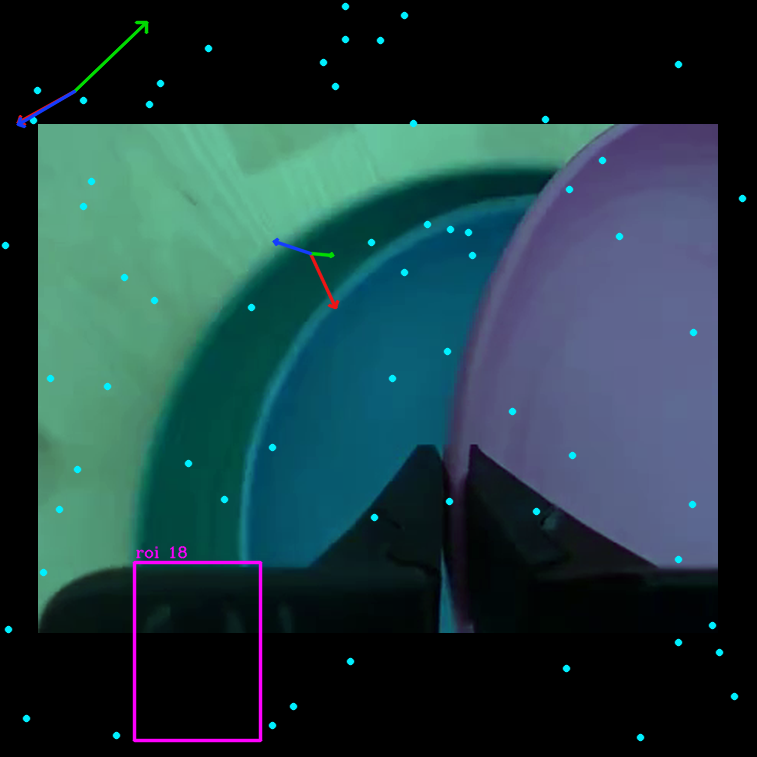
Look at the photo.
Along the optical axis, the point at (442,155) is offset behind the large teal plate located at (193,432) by 4.1 cm.
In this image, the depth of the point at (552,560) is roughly 5.9 cm.
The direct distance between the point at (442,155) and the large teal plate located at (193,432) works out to 14.9 cm.
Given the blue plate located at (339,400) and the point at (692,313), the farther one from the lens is the blue plate located at (339,400).
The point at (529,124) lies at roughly 21.4 cm from the camera.
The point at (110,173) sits 18.9 cm from the camera.
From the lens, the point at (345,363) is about 19.6 cm away.
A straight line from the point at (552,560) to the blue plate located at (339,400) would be 14.3 cm long.
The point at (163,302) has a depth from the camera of 19.6 cm.
